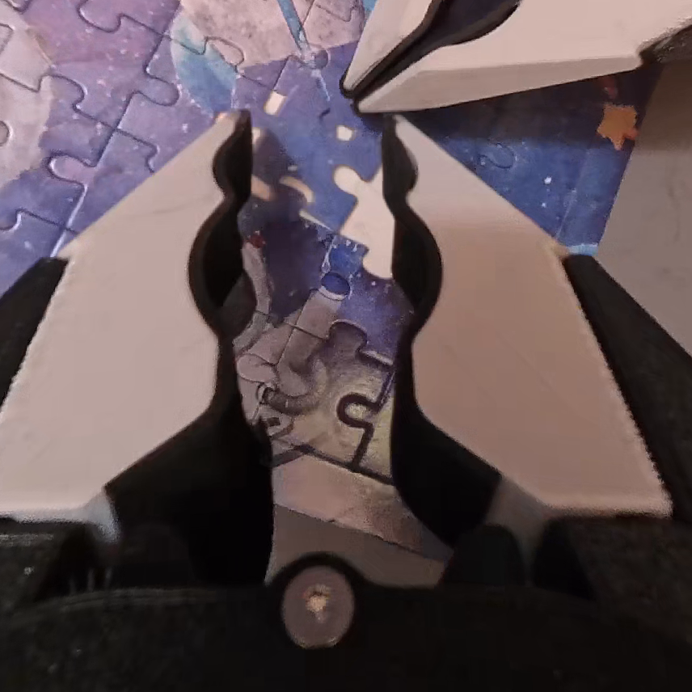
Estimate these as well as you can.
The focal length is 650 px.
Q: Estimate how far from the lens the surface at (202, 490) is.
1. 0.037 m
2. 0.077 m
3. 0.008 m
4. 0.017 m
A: 2
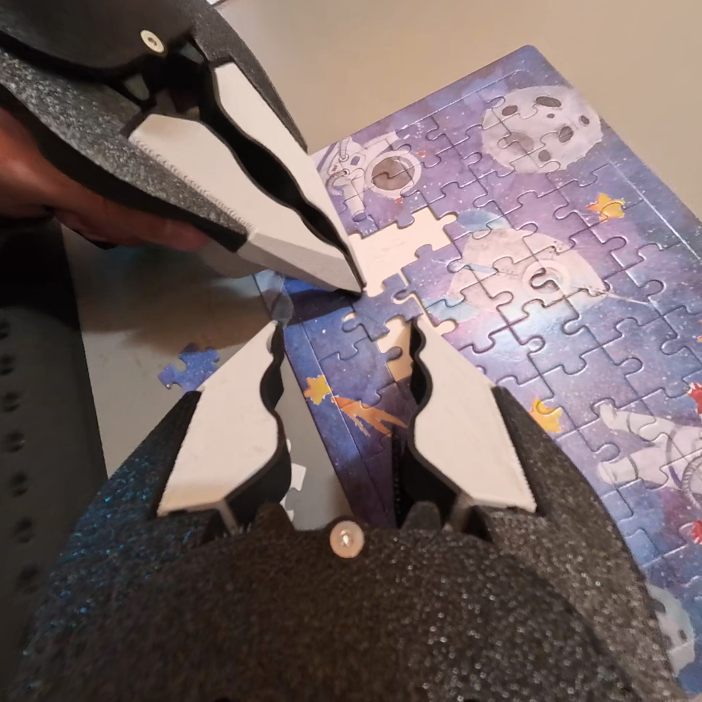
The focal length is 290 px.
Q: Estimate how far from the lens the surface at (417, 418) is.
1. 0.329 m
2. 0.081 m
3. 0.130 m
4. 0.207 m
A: 2
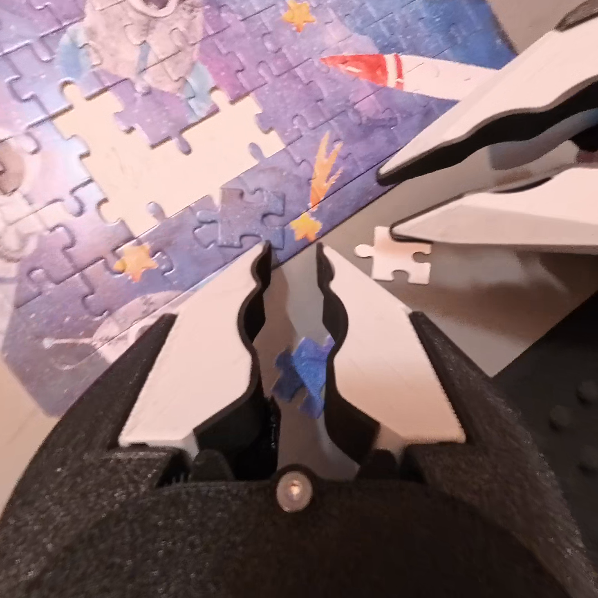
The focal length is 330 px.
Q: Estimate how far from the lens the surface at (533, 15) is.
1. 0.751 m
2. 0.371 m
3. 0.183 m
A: 3
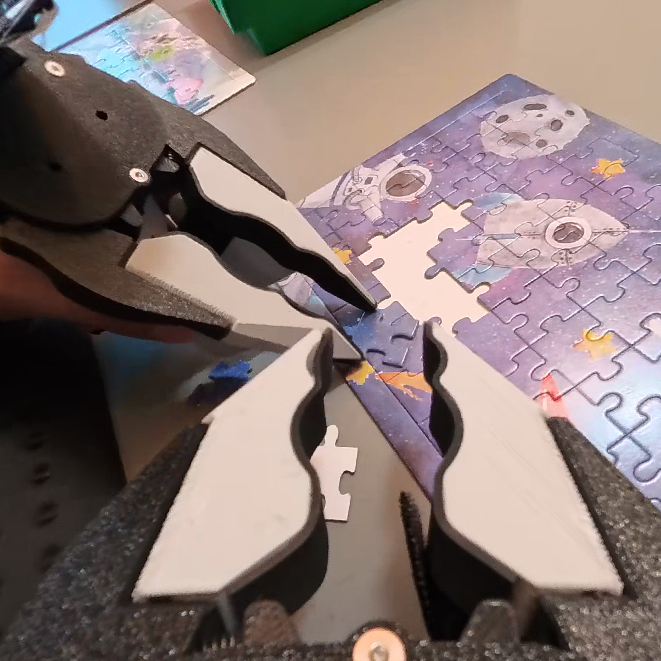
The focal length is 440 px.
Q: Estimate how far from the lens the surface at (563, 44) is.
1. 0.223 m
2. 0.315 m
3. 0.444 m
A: 2
